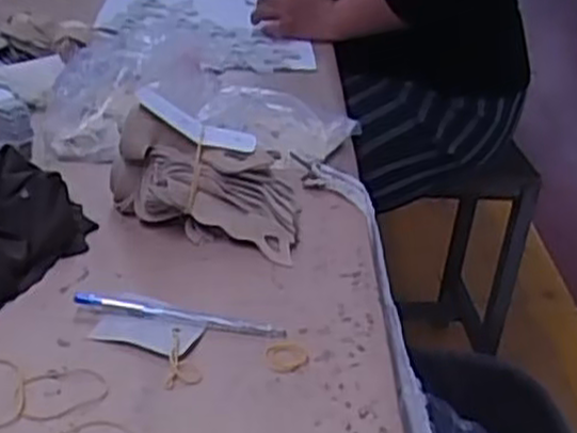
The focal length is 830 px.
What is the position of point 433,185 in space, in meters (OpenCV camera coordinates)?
(0.217, -0.047, 1.247)

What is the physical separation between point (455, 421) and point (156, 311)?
0.711 meters

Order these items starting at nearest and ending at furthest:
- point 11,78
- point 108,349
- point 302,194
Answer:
point 108,349
point 302,194
point 11,78

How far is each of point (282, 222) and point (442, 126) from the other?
0.618 m

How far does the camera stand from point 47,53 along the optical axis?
3.251 ft

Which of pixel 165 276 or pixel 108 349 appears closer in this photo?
pixel 108 349

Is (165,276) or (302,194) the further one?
(302,194)

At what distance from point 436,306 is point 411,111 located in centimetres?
63.4

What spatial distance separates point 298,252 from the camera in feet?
2.036

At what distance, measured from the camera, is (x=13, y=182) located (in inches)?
24.44

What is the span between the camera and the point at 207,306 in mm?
575

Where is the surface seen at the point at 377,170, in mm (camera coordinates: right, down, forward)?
(127, -67, 1200)

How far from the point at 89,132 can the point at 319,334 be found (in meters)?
0.356

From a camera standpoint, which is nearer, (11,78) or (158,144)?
(158,144)

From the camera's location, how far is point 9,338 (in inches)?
20.07

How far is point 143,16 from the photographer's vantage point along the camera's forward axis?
128.8cm

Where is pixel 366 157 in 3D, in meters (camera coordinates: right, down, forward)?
(0.112, -0.085, 1.196)

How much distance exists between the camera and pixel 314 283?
0.589 m

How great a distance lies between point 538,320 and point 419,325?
0.299 m

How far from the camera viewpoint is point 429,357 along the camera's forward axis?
114.3 cm

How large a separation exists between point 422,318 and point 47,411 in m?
1.291

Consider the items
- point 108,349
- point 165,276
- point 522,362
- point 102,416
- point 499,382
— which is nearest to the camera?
point 102,416

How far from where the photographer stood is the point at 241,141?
0.640m
